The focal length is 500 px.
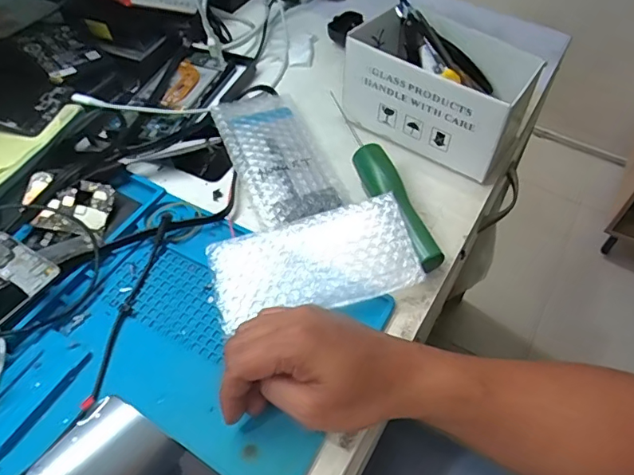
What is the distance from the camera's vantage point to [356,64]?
496 mm

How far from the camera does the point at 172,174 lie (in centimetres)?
52.0

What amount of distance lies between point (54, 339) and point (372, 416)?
0.819ft

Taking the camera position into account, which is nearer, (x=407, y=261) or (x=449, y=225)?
(x=407, y=261)

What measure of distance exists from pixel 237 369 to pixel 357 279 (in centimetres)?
12.9

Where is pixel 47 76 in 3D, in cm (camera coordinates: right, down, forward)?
(-26.9, -16.2, 53.5)

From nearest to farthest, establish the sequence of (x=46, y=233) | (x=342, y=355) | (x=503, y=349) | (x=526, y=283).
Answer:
1. (x=342, y=355)
2. (x=46, y=233)
3. (x=503, y=349)
4. (x=526, y=283)

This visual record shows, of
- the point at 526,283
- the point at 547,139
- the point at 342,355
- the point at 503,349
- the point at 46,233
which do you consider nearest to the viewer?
the point at 342,355

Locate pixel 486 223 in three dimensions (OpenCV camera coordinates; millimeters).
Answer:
(197, -16, 566)

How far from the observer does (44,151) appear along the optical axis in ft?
1.57

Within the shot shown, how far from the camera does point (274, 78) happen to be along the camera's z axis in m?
0.60

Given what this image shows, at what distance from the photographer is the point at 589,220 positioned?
1394 mm

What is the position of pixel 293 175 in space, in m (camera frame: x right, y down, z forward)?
(-0.022, -0.060, 0.492)

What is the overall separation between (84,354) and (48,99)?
0.867 feet

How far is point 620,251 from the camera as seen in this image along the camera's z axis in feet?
4.06

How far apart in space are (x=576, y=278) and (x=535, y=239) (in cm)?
17.0

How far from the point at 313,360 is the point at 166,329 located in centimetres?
15.2

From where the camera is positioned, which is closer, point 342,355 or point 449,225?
point 342,355

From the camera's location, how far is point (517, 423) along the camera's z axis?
0.34m

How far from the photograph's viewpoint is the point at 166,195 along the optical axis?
492 mm

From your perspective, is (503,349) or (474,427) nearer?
(474,427)

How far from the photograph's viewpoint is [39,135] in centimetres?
48.7

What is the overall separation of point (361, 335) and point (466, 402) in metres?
0.09
